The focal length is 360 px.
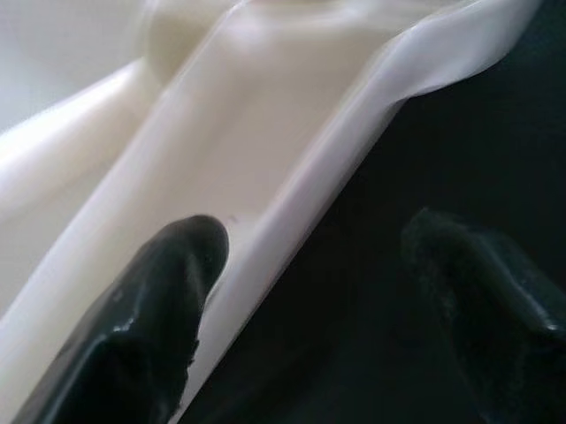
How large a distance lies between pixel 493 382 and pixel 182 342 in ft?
0.194

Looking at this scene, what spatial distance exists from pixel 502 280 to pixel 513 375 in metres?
0.016

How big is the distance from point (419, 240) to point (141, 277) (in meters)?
0.065

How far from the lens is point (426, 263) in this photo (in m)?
0.088

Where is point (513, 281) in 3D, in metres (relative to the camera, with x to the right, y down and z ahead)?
(0.039, 0.012, 0.062)

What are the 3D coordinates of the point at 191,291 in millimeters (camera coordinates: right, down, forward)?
(-20, 17, 75)

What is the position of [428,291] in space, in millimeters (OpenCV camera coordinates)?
(36, 20, 89)

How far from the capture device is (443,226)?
3.22 inches

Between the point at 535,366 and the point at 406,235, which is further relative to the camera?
the point at 406,235

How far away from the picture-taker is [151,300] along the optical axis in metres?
0.060

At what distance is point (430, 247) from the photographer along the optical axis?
0.086m

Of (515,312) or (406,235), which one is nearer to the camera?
(515,312)

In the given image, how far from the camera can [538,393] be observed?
0.189 ft

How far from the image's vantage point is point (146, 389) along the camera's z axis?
2.42 inches

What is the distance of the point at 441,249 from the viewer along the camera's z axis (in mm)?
81

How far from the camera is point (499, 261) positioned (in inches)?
2.58

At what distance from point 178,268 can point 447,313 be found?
60 millimetres

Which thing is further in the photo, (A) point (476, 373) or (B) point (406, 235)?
(B) point (406, 235)

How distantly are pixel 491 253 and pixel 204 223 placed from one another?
6.7cm

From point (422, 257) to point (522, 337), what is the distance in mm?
34

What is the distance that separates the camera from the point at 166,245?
74 mm
